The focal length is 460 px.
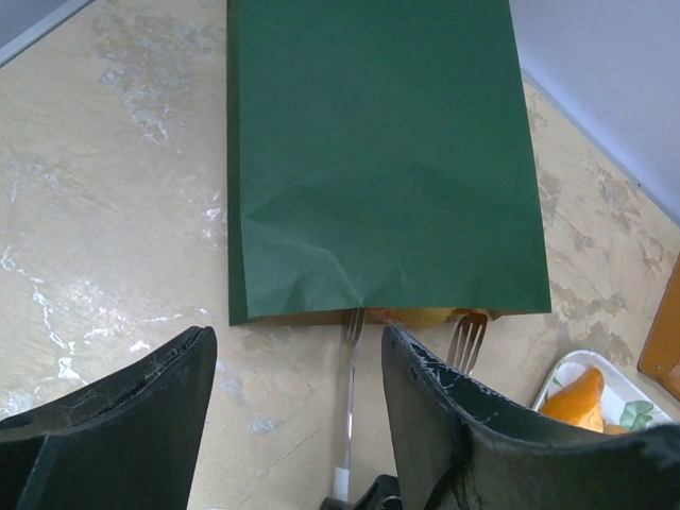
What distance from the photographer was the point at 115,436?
0.237 ft

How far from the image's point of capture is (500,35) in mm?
396

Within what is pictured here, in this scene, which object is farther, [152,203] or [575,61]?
[575,61]

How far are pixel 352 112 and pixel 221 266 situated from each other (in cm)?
15.3

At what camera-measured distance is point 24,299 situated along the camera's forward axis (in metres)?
0.305

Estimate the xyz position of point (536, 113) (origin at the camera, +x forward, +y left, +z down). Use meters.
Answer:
(0.512, -0.215, -0.156)

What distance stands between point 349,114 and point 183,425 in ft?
0.876

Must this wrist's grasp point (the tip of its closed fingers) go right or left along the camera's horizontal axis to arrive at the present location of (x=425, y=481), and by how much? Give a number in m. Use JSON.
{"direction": "right", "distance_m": 0.031}

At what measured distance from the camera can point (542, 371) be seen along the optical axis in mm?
437

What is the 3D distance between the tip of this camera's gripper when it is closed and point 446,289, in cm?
18.0

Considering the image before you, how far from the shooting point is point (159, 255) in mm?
342

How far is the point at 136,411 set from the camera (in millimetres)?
80

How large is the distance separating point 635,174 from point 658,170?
0.071 ft

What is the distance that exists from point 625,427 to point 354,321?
290mm

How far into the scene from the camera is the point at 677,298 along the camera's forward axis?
500mm

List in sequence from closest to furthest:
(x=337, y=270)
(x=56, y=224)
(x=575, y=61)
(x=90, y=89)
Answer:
1. (x=337, y=270)
2. (x=56, y=224)
3. (x=90, y=89)
4. (x=575, y=61)

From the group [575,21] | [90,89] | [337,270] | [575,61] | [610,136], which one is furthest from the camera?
[610,136]

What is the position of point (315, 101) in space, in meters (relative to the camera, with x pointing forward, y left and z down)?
(0.324, 0.018, -0.108)

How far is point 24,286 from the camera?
0.307 m

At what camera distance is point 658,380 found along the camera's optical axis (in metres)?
0.468

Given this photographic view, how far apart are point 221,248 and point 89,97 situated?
0.157m

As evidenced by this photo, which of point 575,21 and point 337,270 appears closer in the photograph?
point 337,270

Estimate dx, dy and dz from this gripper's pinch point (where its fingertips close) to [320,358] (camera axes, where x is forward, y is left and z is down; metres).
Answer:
(0.220, 0.002, 0.058)

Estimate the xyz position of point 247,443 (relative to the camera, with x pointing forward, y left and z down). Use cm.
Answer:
(33.4, 6.9, 14.0)

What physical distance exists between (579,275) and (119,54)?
47.9 centimetres

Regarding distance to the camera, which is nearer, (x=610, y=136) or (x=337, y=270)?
(x=337, y=270)

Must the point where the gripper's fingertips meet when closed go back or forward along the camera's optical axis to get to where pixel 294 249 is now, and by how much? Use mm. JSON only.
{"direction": "forward", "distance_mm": 141}
